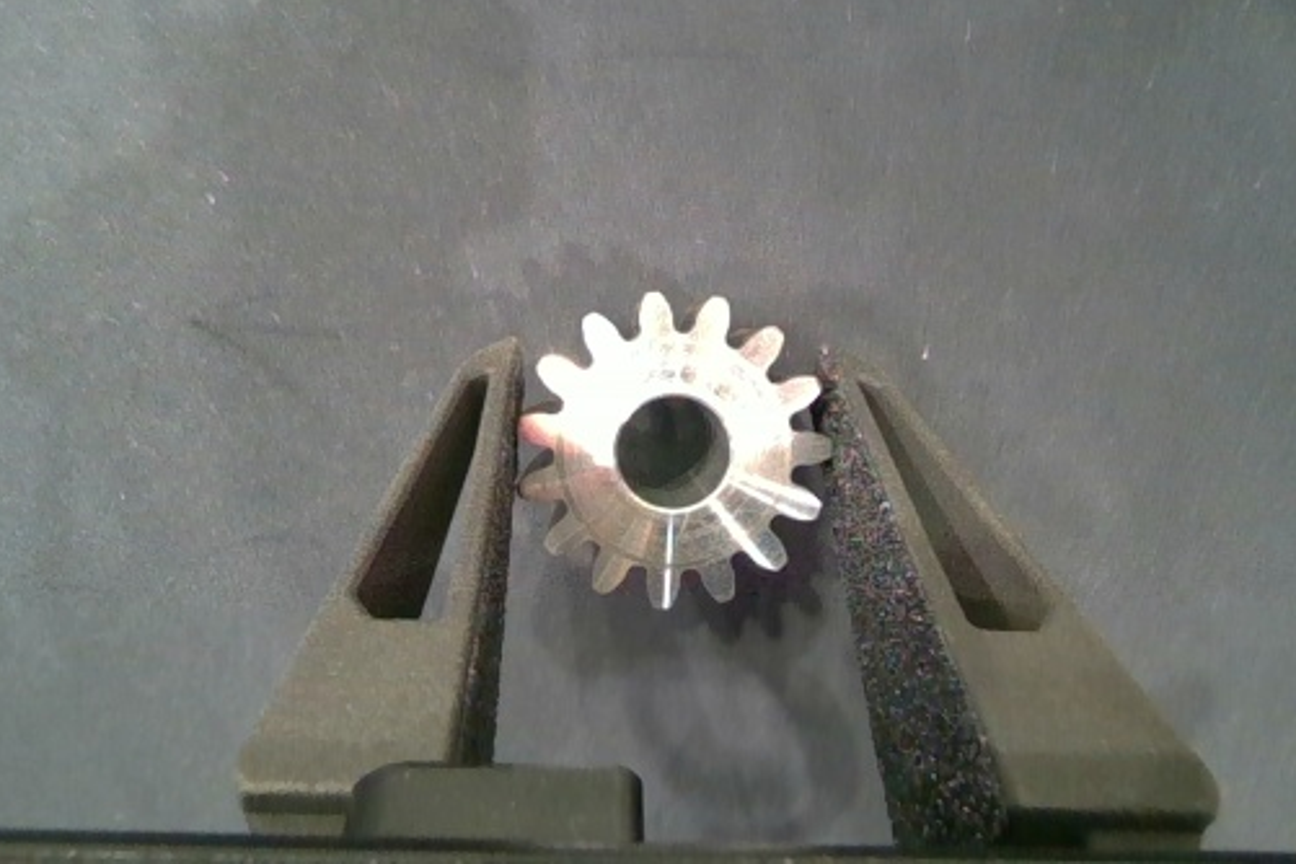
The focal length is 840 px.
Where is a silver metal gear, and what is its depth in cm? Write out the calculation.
Pixel: (702, 503)
Opposite edges: (675, 322), (675, 601)
Span in pixels = 601 - 322 = 279 px
Physical span ~ 4.0 cm
Distance = focal length * physical span / span in pixels = 840 * 4.0 / 279 = 12.0 cm
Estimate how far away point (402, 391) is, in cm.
15.3
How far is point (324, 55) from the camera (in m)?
0.152
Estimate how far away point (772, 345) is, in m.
0.126
